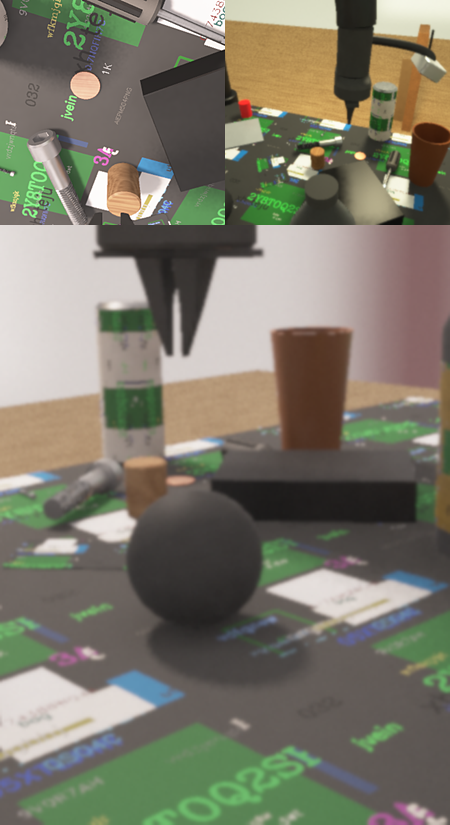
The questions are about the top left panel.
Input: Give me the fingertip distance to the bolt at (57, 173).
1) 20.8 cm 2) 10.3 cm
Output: 2) 10.3 cm
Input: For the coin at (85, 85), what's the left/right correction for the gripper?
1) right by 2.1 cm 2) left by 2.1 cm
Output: 2) left by 2.1 cm
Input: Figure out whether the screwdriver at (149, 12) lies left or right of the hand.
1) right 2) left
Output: 1) right
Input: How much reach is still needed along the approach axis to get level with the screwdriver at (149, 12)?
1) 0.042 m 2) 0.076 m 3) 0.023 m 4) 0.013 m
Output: 2) 0.076 m
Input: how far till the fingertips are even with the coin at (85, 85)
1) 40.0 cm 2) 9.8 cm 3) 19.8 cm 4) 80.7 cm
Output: 2) 9.8 cm
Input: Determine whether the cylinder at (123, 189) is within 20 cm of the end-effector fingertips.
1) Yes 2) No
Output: 1) Yes
